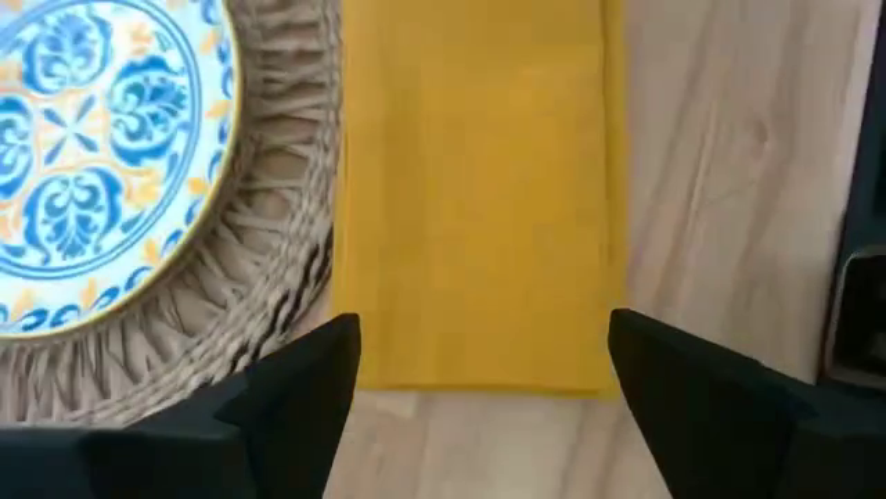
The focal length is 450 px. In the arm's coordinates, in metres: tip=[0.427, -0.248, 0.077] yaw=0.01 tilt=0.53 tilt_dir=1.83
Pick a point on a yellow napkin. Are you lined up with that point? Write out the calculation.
Yellow napkin: pixel (478, 277)
Where the gripper would land: (498, 329)
Gap right in the image ≈ -0.008 m
Gap up in the image ≈ 0.021 m
Image right, in the arm's axes = (cos(yaw), sin(yaw)) = (cos(0.01), sin(0.01)) = (1.000, 0.010)
Image up, in the arm's axes = (-sin(yaw), cos(yaw)) = (-0.010, 1.000)
Move = gap right × image right + gap up × image up = -0.008 × (1.000, 0.010) + 0.021 × (-0.010, 1.000) = (-0.008, 0.021) m
Goal = tip + move = (0.427, -0.248) + (-0.008, 0.021) = (0.419, -0.227) m
Distance to move = √((-0.008)² + 0.021²) = 0.022 m
Lined up (within 0.02 m)? 0.022 ≥ 0.02, so no
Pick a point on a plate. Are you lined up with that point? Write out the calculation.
Plate: pixel (121, 82)
Where the gripper would land: (498, 329)
Gap right in the image ≈ -0.186 m
Gap up in the image ≈ 0.122 m
Image right, in the arm's axes = (cos(yaw), sin(yaw)) = (cos(0.01), sin(0.01)) = (1.000, 0.010)
Image up, in the arm's axes = (-sin(yaw), cos(yaw)) = (-0.010, 1.000)
Move = gap right × image right + gap up × image up = -0.186 × (1.000, 0.010) + 0.122 × (-0.010, 1.000) = (-0.187, 0.120) m
Goal = tip + move = (0.427, -0.248) + (-0.187, 0.120) = (0.240, -0.128) m
Distance to move = √((-0.187)² + 0.120²) = 0.222 m
Lined up (within 0.02 m)? 0.222 ≥ 0.02, so no
